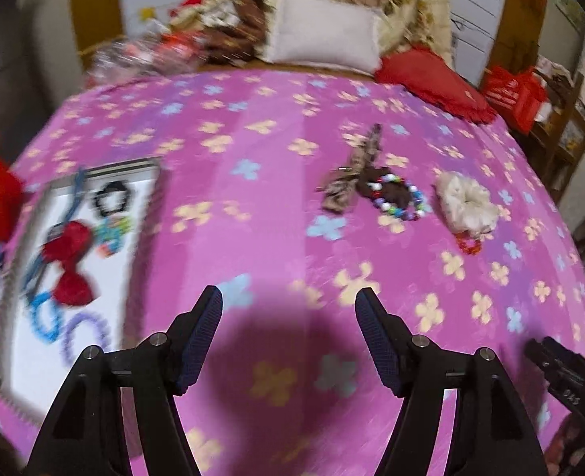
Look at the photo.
the surface at (x=425, y=143) or the surface at (x=310, y=336) nearer to camera

the surface at (x=310, y=336)

the surface at (x=164, y=222) or the surface at (x=293, y=439) nearer to camera

the surface at (x=293, y=439)

the surface at (x=496, y=261) or the surface at (x=111, y=312) nearer to camera

the surface at (x=111, y=312)

Camera distance of the surface at (x=349, y=95)? Give it in centimetres.

about 48.1 centimeters

Work out how far the surface at (x=293, y=439) is from the surface at (x=111, y=312). Give it in centimetres.

about 20.5 centimeters

